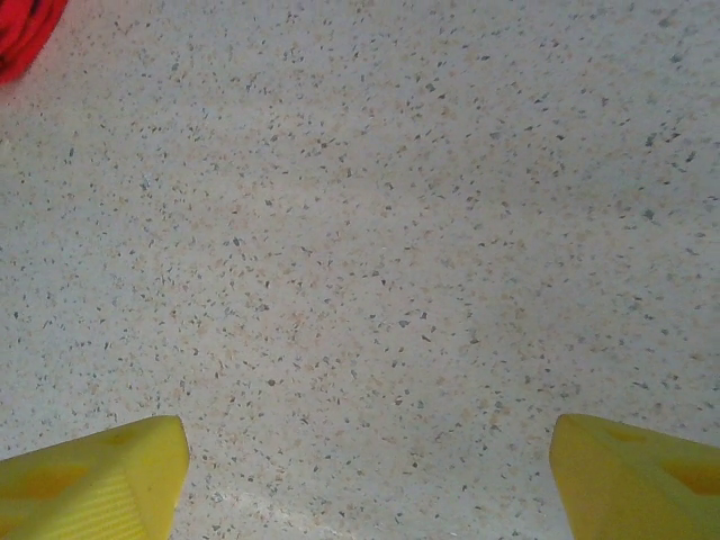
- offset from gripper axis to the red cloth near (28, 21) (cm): left by 21.5 and up by 9.3
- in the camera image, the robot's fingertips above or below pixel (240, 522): above
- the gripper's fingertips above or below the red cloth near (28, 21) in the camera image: below
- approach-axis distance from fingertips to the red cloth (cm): 25.2
